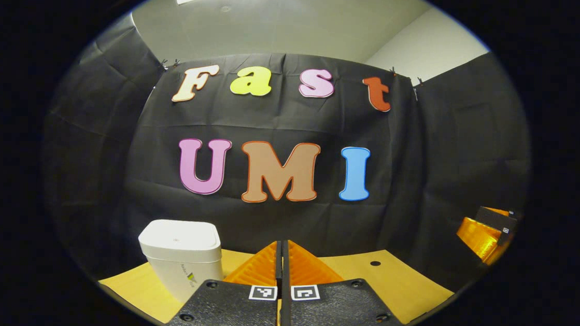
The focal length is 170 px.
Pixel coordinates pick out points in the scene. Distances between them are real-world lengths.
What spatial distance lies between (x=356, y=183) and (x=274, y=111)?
1.727ft

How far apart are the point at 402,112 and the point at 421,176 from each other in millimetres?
387

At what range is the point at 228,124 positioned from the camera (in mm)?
719

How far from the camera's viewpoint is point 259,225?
69.0 centimetres

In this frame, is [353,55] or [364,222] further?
[353,55]

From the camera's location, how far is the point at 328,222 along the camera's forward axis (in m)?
0.69

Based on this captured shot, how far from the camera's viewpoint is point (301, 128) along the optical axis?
0.71 metres

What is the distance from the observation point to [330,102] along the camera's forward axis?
72.5cm

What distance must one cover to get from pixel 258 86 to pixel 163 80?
0.78 metres

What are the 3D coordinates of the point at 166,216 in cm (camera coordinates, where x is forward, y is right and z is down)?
(66.4, -67.2, 33.6)

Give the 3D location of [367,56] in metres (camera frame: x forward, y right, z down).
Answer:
(1.465, 0.982, -1.515)

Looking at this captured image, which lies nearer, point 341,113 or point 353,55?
point 341,113

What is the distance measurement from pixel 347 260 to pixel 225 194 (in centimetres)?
68.9

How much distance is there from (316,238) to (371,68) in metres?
1.12

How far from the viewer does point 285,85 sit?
0.76m

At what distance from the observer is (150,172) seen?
68.0 cm

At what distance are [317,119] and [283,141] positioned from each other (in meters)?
0.20

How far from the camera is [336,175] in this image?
2.298 feet

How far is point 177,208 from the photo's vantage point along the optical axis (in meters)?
0.67

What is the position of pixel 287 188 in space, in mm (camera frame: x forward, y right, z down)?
(702, -9, 125)
